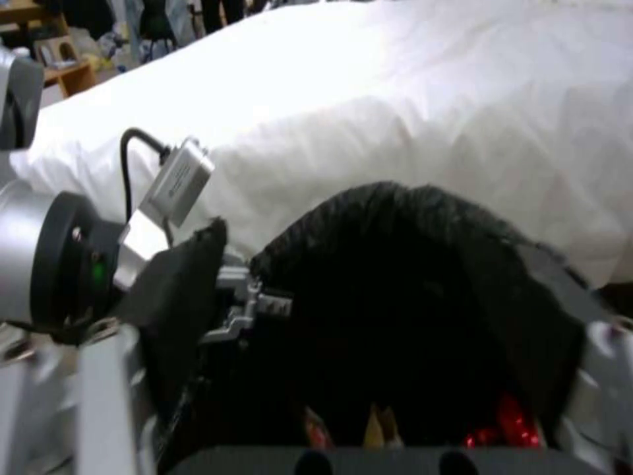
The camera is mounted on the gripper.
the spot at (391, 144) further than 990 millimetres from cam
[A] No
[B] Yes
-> A
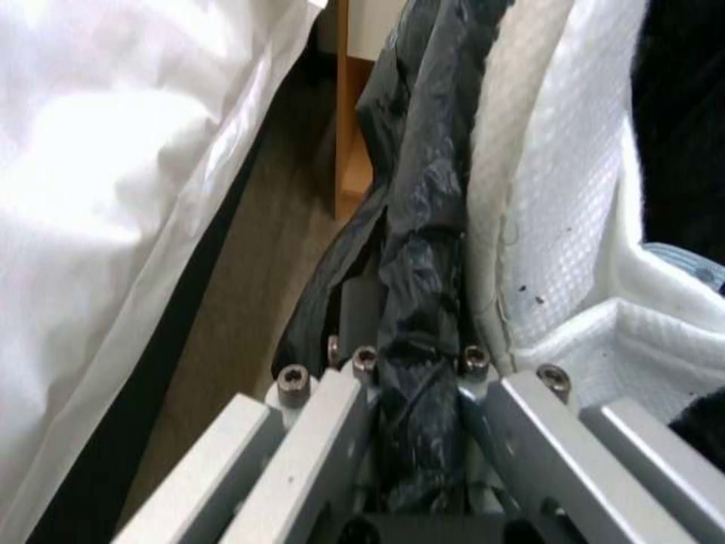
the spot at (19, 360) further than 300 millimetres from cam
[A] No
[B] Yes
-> A
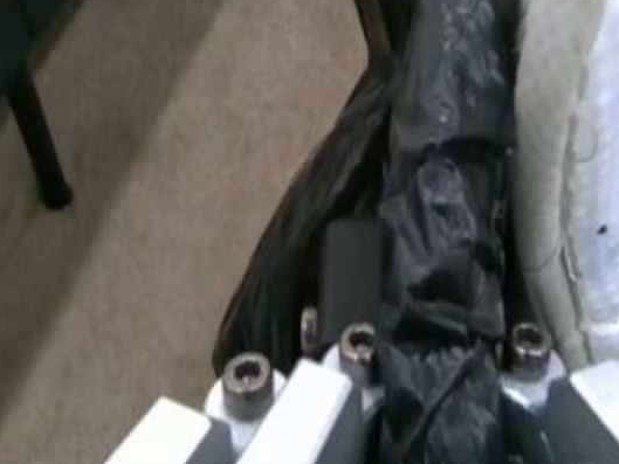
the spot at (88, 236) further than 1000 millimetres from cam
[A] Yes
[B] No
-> B
